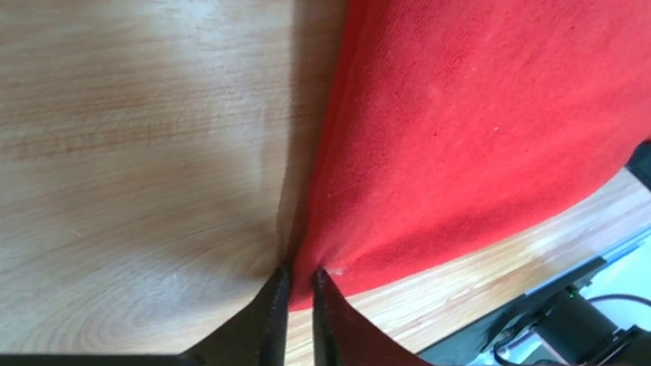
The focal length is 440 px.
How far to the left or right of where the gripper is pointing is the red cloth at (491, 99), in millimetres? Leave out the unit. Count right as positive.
62
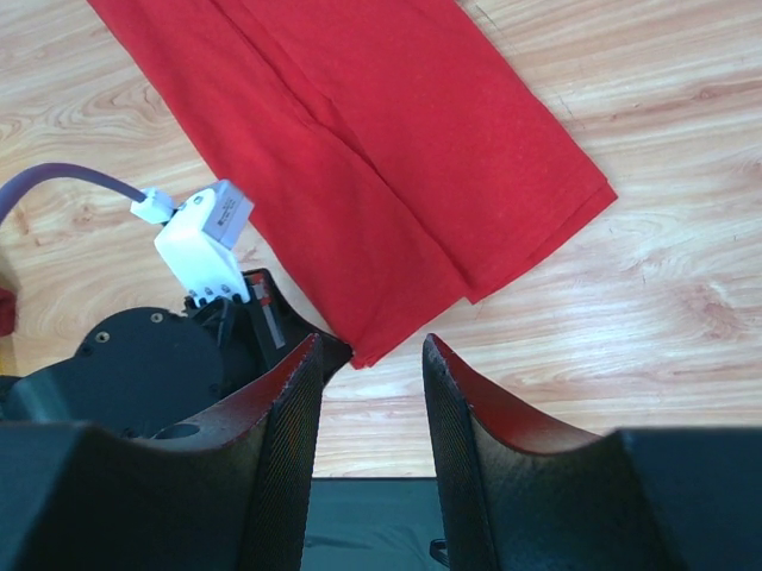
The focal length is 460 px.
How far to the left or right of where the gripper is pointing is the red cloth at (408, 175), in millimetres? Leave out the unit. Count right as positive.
27
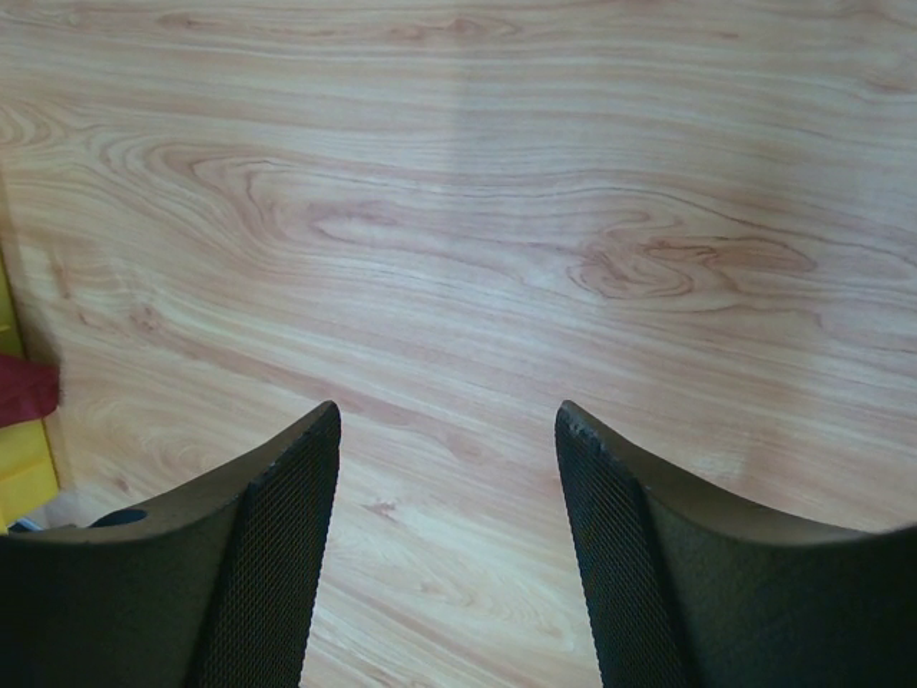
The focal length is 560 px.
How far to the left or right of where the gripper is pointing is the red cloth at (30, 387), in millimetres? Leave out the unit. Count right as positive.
-315
